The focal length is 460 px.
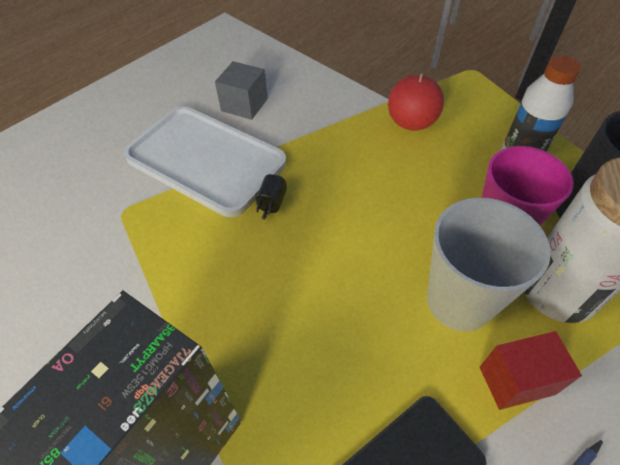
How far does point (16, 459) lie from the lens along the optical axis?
0.727 feet

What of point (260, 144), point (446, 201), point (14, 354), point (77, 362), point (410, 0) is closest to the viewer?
point (77, 362)

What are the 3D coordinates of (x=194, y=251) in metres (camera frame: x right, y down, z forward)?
(-0.121, 0.020, 0.487)

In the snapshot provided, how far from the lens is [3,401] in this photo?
402mm

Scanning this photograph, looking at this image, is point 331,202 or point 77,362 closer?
point 77,362

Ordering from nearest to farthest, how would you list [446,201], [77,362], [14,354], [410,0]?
[77,362] → [14,354] → [446,201] → [410,0]

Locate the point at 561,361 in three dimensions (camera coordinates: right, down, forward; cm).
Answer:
(19.6, 10.1, 36.2)

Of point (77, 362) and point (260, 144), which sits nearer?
point (77, 362)

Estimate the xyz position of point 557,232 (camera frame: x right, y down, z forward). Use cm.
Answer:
(20.5, 0.0, 38.5)

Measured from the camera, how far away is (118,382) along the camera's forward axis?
24.2 centimetres

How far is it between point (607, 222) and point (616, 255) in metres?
0.028

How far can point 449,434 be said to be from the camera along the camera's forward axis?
371mm

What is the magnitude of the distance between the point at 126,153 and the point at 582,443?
0.547 metres

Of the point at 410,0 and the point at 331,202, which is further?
the point at 410,0

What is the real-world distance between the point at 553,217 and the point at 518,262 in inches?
5.66

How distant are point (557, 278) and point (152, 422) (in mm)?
335

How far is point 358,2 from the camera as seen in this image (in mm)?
2426

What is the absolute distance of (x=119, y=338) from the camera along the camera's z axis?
25.7 centimetres

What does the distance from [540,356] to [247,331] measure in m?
0.249

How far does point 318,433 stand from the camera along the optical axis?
0.380m

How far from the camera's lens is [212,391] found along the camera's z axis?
298 millimetres

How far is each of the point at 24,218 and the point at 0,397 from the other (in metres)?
0.204

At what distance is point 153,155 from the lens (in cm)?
56.7
